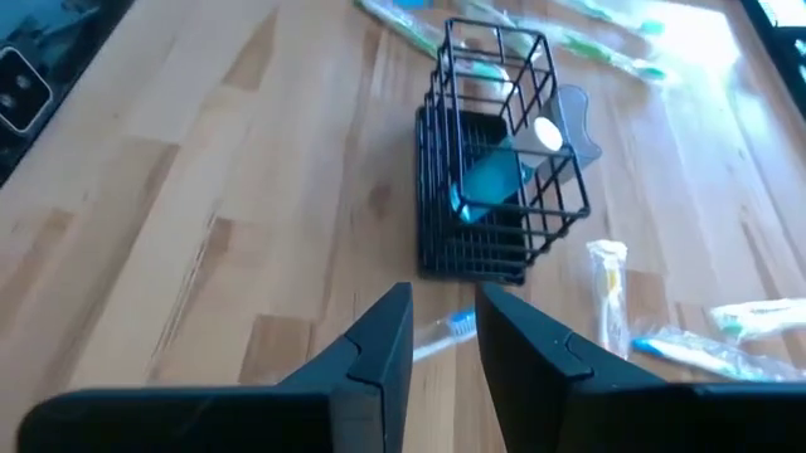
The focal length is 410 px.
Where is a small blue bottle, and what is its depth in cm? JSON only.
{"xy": [494, 178], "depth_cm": 27.4}
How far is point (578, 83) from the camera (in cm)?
42.9
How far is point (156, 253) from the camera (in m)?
0.267
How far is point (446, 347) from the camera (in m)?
0.271
